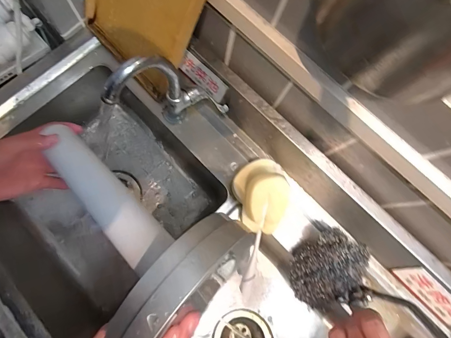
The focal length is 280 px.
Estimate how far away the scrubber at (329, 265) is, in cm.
37.3
